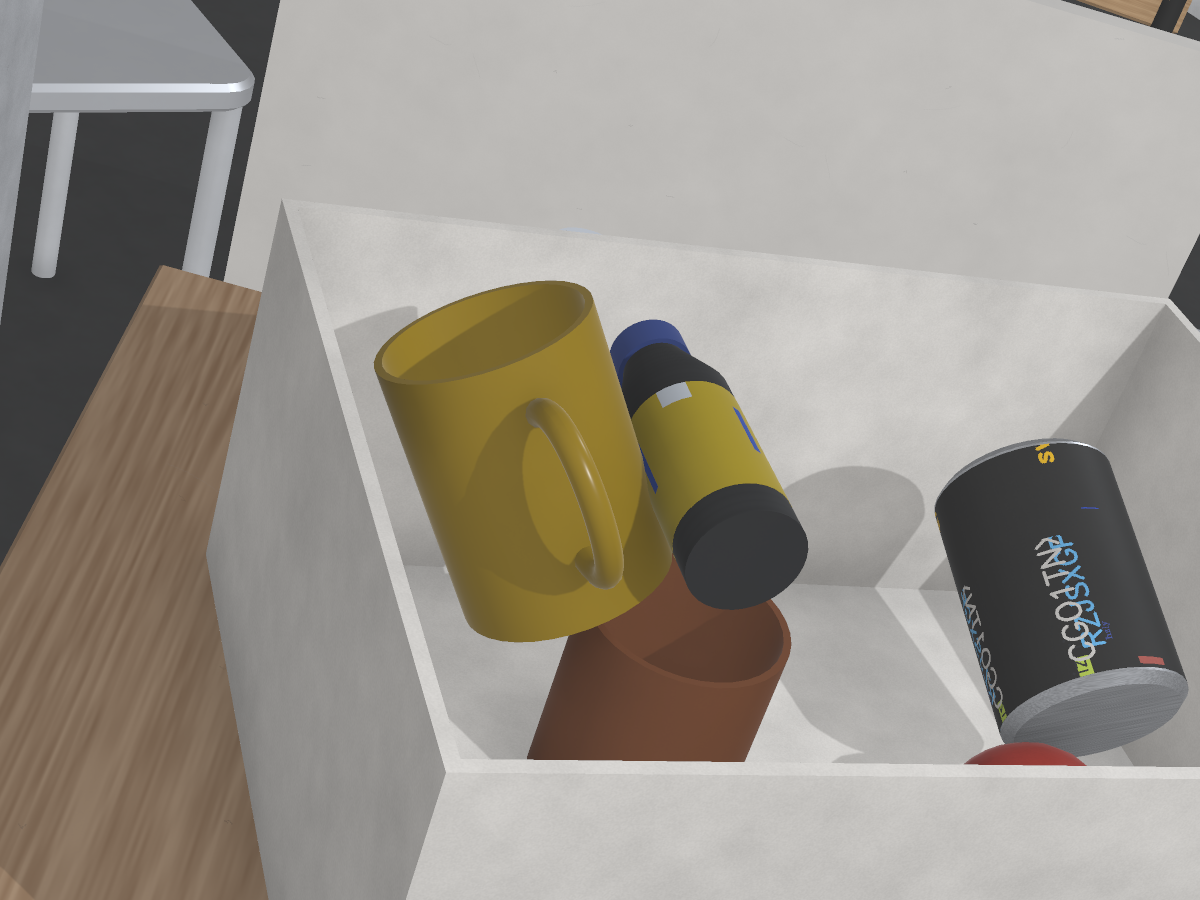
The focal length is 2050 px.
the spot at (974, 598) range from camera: 0.811 m
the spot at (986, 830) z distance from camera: 0.610 m
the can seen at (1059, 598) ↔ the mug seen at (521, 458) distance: 0.226 m
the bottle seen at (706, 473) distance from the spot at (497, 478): 0.073 m
